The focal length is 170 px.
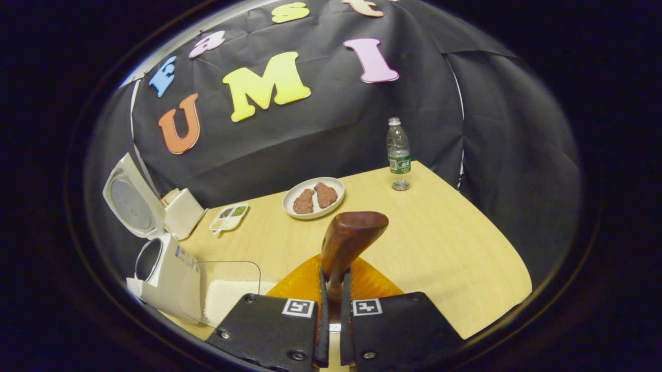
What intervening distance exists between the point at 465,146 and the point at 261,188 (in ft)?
3.55

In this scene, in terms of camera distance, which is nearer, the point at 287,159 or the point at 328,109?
the point at 328,109

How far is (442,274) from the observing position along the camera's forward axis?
0.656 feet

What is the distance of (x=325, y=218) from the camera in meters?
0.43

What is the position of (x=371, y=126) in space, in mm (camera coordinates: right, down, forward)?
(163, -298, 637)

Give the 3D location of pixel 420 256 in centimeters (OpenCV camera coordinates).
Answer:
(16.3, 14.0, 25.1)

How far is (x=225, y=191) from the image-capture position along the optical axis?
69.4cm

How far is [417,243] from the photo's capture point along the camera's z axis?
0.28 meters

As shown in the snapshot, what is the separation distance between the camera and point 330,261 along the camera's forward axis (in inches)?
3.69

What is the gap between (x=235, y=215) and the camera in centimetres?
53.3

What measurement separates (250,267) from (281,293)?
324 mm

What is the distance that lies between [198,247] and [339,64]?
98.1 cm

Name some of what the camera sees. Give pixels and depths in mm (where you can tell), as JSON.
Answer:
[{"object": "wooden spoon", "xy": [351, 240], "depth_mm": 80}, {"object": "clear rice container", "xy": [227, 289]}]

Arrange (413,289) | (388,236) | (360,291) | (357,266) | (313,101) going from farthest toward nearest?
(313,101) → (388,236) → (413,289) → (357,266) → (360,291)

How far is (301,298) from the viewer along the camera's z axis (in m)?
0.07

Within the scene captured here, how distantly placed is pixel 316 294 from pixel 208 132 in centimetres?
83.6

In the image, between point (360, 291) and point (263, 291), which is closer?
point (360, 291)

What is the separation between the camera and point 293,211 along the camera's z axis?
478 millimetres
